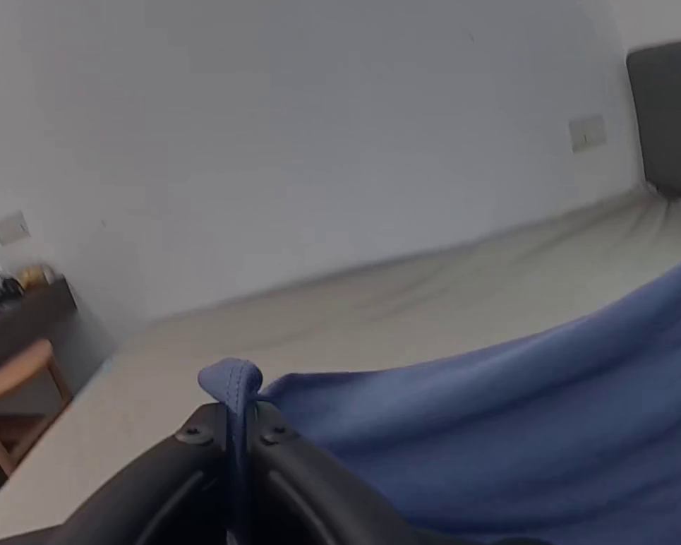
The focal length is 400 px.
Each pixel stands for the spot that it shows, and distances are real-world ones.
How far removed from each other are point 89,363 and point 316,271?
101.8cm

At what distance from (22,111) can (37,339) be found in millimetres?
846

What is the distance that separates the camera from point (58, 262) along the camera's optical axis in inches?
49.22

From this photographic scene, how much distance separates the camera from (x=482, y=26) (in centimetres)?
111.3

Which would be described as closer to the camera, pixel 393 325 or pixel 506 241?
pixel 393 325

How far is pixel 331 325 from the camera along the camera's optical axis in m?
1.038

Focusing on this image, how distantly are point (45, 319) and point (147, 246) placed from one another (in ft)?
1.513

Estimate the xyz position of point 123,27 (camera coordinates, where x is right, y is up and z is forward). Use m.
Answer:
(-0.672, 0.805, 1.002)

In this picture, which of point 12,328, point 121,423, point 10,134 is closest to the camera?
point 121,423

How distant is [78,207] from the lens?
118.9 cm

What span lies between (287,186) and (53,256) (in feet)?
3.066

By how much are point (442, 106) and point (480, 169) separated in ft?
0.783

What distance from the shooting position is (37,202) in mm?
1165

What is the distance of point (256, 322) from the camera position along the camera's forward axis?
3.732 feet

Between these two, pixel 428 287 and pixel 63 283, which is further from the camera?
pixel 63 283

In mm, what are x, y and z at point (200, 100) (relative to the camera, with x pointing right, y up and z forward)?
(-419, 538, 1115)

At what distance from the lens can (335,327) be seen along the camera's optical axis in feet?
3.341

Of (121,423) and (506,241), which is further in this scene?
(506,241)

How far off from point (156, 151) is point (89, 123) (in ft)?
0.900

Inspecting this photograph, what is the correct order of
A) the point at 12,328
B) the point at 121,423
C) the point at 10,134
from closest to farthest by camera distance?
1. the point at 121,423
2. the point at 12,328
3. the point at 10,134

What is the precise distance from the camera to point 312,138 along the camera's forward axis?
1187 mm

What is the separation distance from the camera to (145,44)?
1.031 metres

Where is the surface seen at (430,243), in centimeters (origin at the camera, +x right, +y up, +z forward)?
(30.2, 9.2, 132.4)
